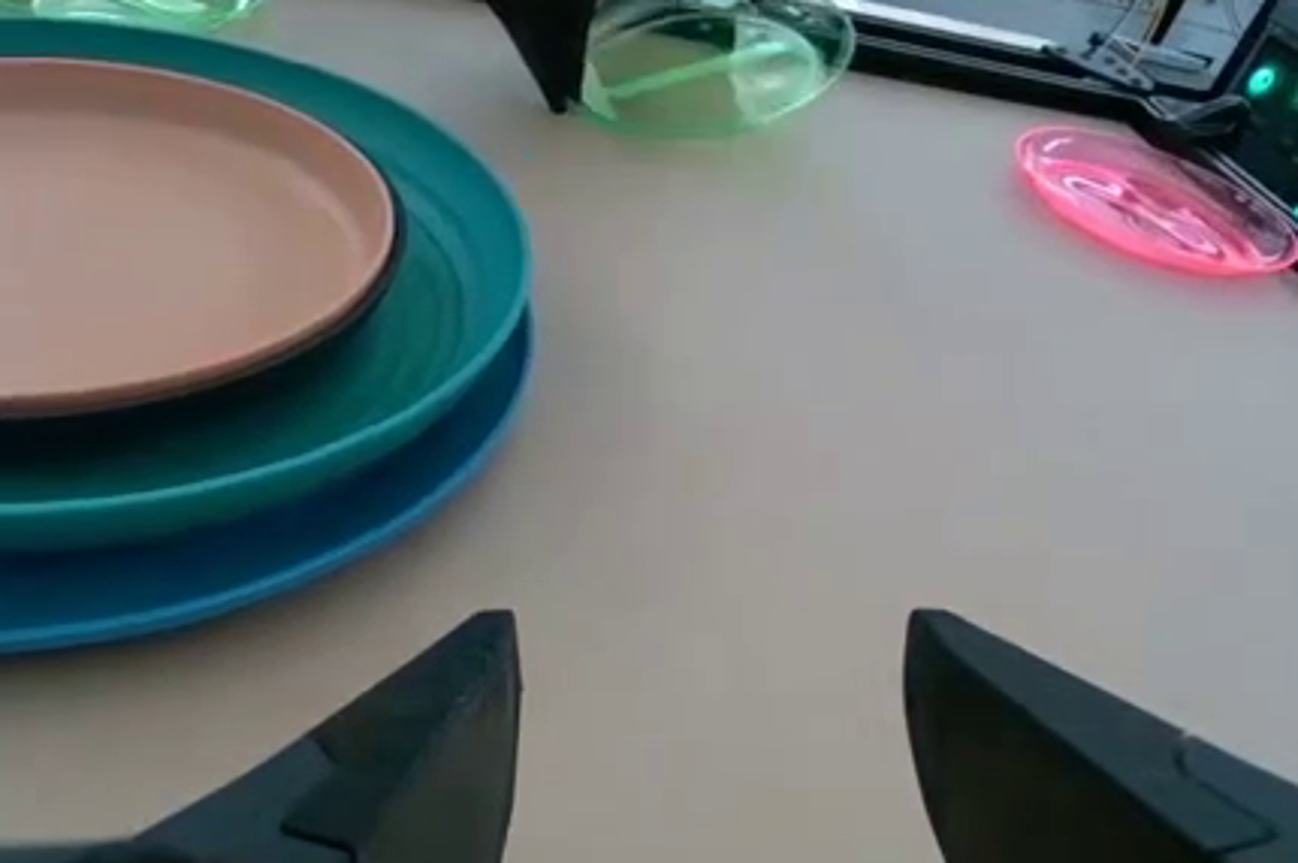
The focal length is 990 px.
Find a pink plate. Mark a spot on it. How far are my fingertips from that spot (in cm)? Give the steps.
Where the fingertips would meet: at (718, 682), depth ≈ 10.9 cm
Pink plate: at (1163, 209), depth ≈ 55.2 cm
Ahead = object depth - fingertip depth = 55.2 - 10.9 = 44.3 cm
Right of the fingertips ≈ 29.4 cm
Down from the fingertips ≈ -19.0 cm
Total distance = sqrt(ahead^2 + right^2 + down^2) = sqrt(44.3^2 + 29.4^2 + (-19.0)^2) = 56.5 cm
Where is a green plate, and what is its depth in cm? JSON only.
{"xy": [67, 475], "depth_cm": 22.1}
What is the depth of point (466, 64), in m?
0.498
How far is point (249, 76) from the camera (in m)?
0.341
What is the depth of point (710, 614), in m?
0.262
